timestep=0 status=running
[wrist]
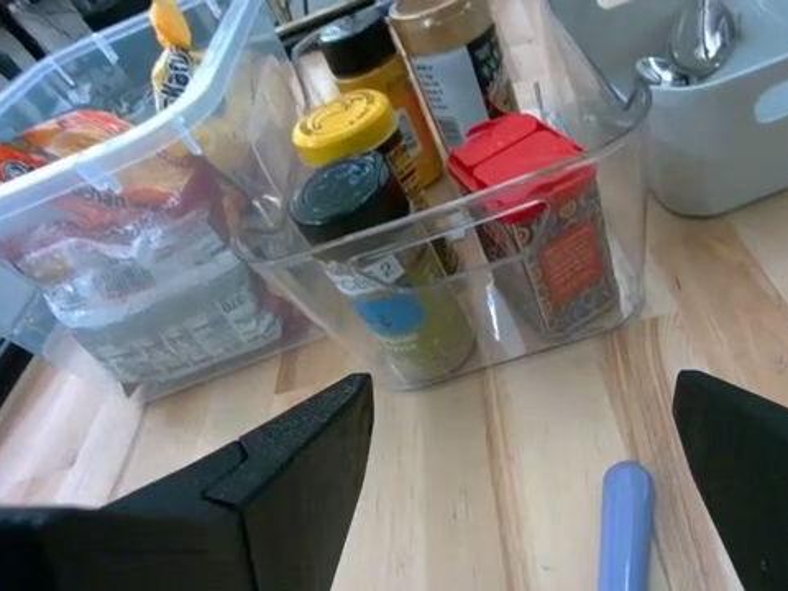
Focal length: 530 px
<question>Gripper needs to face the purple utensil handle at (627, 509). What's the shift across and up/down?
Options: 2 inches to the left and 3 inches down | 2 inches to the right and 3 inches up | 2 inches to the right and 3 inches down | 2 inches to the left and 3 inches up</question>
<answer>2 inches to the right and 3 inches down</answer>
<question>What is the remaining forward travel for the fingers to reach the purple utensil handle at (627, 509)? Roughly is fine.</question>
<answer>2 inches</answer>
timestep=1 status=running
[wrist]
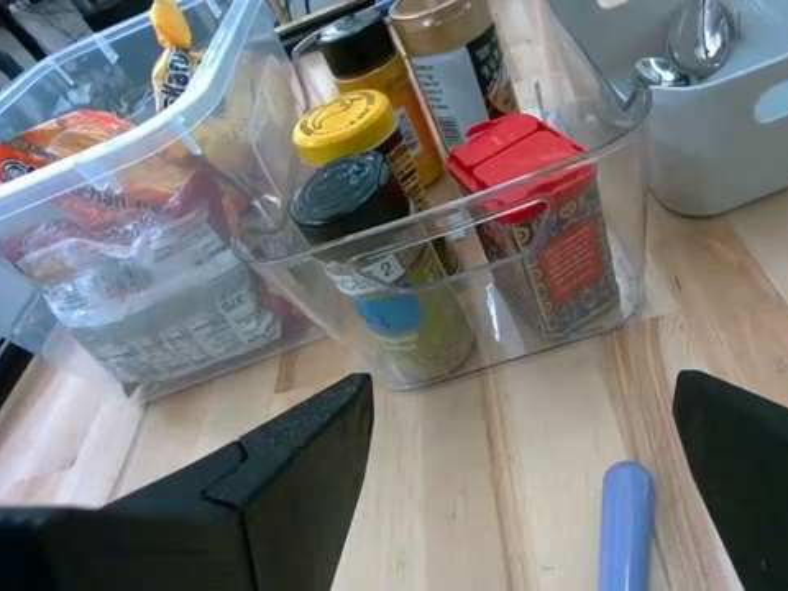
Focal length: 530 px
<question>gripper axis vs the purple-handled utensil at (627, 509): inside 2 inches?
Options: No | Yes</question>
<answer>No</answer>
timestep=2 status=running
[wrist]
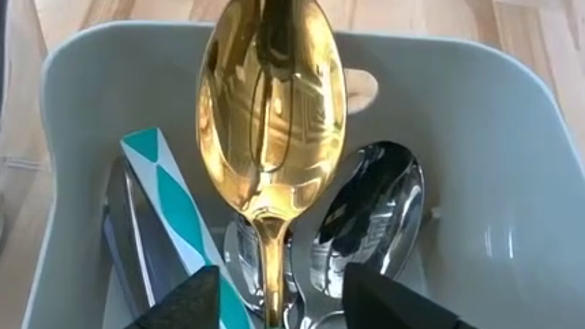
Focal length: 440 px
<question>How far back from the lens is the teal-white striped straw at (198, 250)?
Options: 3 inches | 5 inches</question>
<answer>5 inches</answer>
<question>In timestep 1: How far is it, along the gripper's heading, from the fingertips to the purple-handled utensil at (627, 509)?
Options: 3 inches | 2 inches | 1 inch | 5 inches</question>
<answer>2 inches</answer>
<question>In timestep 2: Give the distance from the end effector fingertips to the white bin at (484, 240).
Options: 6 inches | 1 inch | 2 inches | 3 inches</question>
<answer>3 inches</answer>
